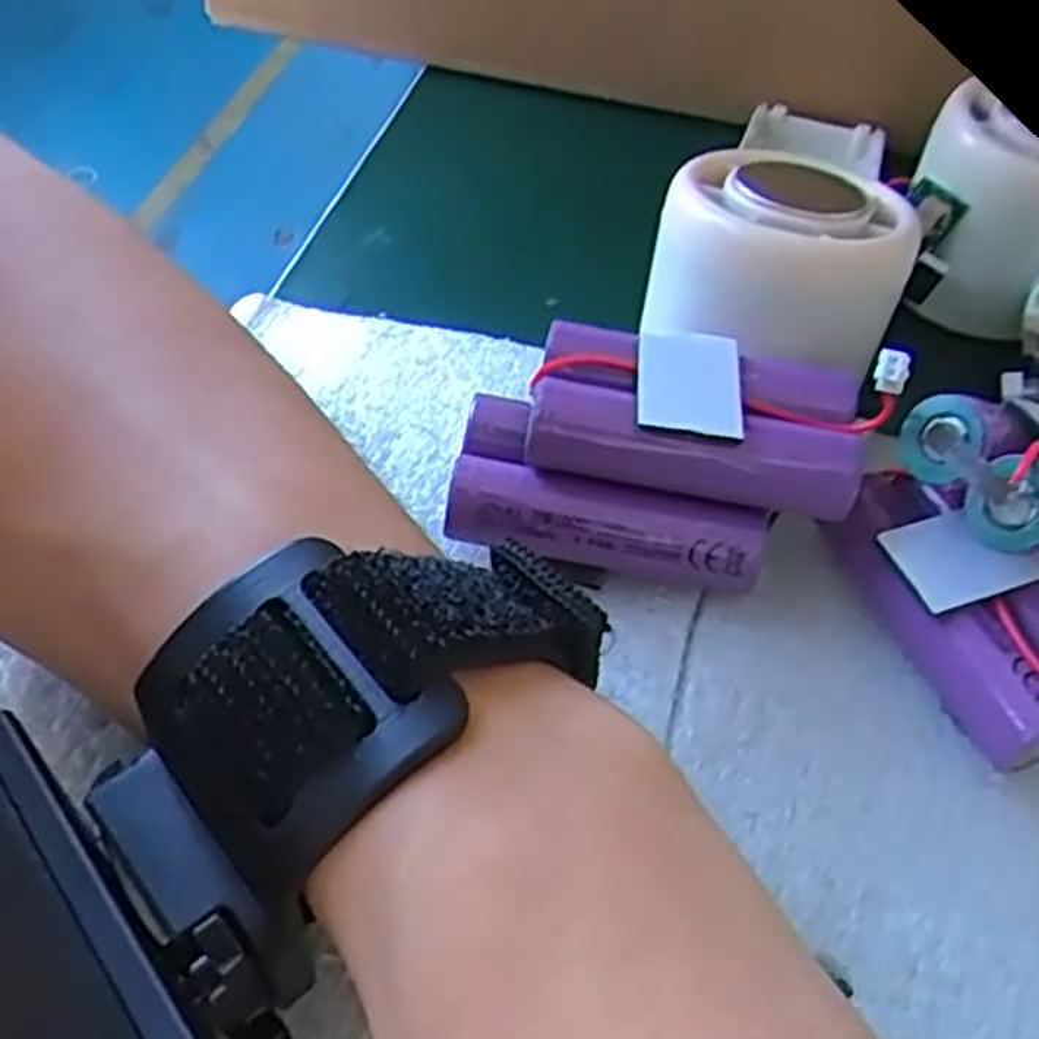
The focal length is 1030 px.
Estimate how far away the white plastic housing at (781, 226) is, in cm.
23.9
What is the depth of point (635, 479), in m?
0.200
